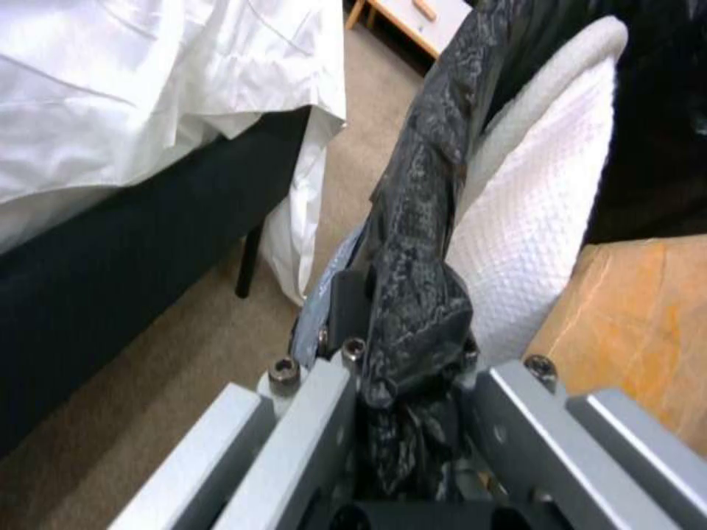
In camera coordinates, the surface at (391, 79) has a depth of 159.6 cm.
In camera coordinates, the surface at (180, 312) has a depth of 63.1 cm.
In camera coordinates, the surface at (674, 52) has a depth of 14.2 cm.
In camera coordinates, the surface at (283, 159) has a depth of 52.3 cm.
